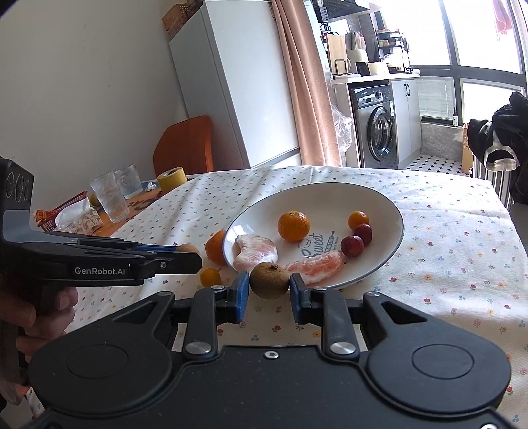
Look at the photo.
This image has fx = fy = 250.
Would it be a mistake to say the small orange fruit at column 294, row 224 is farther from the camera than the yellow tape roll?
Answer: yes
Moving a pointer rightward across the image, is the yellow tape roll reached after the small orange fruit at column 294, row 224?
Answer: no
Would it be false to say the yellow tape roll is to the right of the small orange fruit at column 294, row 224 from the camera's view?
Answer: yes
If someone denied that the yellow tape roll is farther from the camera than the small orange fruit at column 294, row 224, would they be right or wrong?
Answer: wrong
